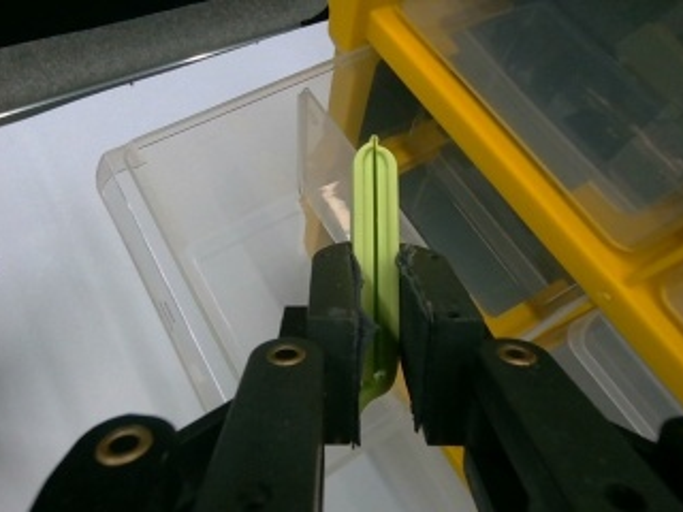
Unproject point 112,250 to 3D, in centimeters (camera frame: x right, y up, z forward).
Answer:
(-16.9, 0.4, 33.9)

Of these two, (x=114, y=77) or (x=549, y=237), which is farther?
(x=114, y=77)

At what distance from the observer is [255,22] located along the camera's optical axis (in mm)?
1172

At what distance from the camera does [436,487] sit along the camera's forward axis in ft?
0.974

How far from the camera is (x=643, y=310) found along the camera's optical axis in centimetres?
12.5

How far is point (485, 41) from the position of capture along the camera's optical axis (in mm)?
140

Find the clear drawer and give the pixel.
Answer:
[205, 246]

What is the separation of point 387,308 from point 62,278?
309mm

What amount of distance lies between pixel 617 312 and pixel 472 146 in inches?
2.60

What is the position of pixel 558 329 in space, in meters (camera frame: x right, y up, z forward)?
(0.070, -0.024, 0.150)

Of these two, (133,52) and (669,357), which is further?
(133,52)

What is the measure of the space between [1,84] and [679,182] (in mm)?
1267

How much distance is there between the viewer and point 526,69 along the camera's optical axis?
0.438 ft

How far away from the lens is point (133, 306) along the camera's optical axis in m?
0.323

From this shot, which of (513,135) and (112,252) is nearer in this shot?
(513,135)

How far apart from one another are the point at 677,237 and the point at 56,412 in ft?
1.089

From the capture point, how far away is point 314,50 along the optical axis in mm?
453

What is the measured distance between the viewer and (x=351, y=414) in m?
0.077
